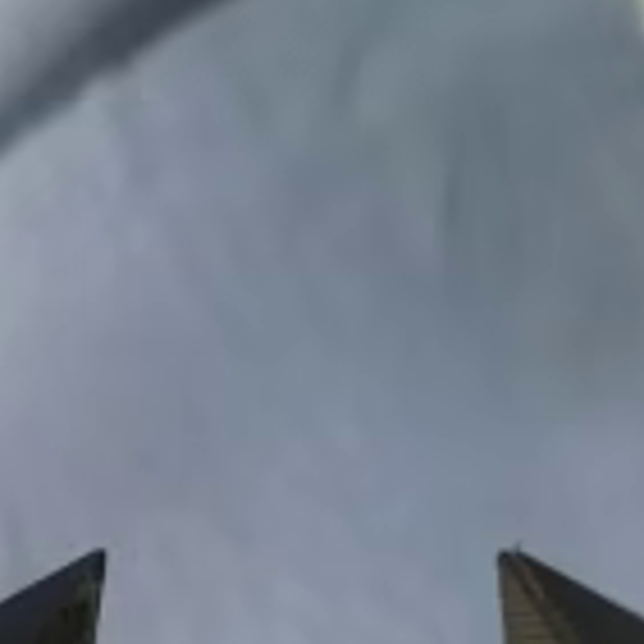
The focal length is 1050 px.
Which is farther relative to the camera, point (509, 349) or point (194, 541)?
point (194, 541)

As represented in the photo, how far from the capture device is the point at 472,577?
25.3 cm

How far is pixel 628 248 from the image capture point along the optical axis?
208mm

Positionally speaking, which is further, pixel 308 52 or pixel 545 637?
pixel 308 52

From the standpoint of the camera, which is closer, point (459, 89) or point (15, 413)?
point (459, 89)

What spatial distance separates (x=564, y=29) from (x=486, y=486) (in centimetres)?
10.2

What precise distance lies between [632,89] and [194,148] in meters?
0.120

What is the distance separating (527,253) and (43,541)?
228 millimetres

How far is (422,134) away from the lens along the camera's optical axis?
9.07 inches

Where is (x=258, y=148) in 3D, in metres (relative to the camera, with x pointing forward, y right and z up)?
(0.262, -0.016, 0.043)

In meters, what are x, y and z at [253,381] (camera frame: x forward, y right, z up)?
(0.286, -0.019, -0.016)

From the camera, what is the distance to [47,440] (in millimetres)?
355

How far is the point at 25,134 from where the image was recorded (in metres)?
0.321

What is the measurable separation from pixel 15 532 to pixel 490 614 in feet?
0.663

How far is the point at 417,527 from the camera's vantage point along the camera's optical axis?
10.25 inches

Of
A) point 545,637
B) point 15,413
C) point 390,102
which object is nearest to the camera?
point 545,637

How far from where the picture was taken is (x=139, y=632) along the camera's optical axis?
350 millimetres

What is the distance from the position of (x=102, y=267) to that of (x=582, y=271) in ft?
0.507

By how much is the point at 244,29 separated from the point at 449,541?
13.4 centimetres

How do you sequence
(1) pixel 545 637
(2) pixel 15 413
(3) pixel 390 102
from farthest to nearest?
(2) pixel 15 413, (3) pixel 390 102, (1) pixel 545 637

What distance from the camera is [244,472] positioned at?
11.67 inches

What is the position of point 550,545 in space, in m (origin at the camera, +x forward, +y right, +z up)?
(0.235, 0.052, -0.051)

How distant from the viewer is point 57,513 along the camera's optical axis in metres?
0.363
